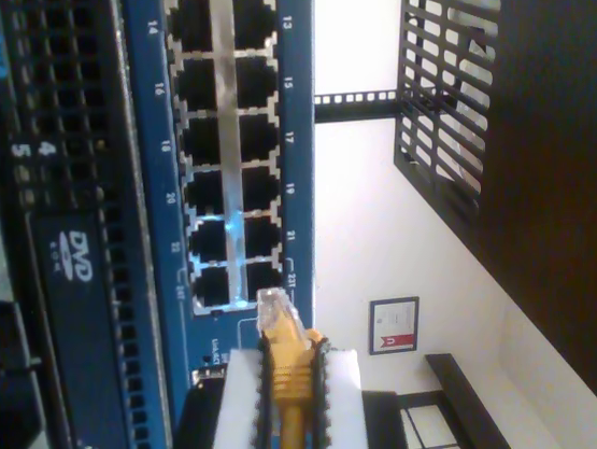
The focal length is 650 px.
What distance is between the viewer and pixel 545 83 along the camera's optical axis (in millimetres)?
340

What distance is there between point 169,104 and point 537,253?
0.267m

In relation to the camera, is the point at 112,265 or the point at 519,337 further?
the point at 519,337

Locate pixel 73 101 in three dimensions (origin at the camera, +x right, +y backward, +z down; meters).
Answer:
(-0.049, -0.144, -0.027)

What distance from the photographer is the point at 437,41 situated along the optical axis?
0.490 m

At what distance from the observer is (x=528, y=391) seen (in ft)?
14.907

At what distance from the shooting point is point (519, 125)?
372 mm

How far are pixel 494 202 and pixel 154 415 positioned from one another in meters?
0.290

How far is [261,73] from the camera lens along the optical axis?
0.522 feet

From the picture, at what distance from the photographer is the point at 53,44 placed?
13.8cm

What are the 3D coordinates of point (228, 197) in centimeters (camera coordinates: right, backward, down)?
(-1.8, -17.1, -0.7)

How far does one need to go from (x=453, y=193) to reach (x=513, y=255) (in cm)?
10.0

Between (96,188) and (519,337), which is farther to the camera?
(519,337)

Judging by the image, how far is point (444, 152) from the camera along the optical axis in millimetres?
505

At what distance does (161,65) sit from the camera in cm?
15.4

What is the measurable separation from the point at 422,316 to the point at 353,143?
5.312 feet

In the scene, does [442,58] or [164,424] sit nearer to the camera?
[164,424]

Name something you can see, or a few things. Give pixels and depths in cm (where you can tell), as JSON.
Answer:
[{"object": "blue switch", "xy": [223, 150], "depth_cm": 16.5}, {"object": "DVD logo", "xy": [76, 257], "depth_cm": 15.9}, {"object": "cable", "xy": [288, 392]}]
